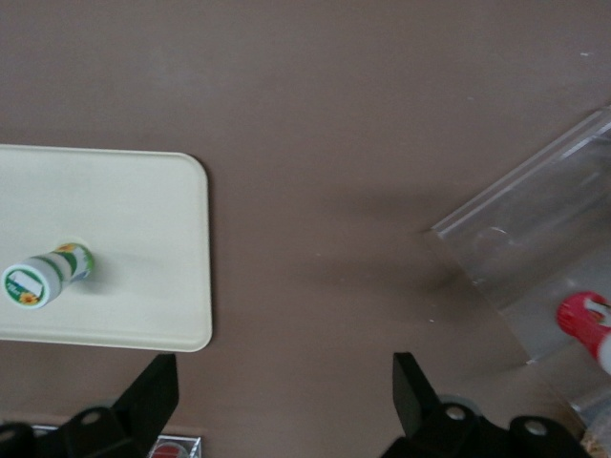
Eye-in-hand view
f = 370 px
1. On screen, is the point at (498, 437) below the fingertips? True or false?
True.
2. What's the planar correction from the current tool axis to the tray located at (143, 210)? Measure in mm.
It's 199 millimetres left and 38 millimetres up in the gripper's frame.
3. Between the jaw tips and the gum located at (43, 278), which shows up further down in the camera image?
The jaw tips are further down in the camera image.
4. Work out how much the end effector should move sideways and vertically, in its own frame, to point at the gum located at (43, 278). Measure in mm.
The alignment correction needed for the gum located at (43, 278) in the gripper's frame is 281 millimetres left and 30 millimetres down.
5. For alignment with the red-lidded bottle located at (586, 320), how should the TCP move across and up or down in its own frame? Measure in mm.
Shift 308 millimetres right and 75 millimetres down.
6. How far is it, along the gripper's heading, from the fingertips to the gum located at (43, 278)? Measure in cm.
23.8 centimetres ahead.
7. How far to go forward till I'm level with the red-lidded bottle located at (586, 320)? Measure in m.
0.233 metres forward.
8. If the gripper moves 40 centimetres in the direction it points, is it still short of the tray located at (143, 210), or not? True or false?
false
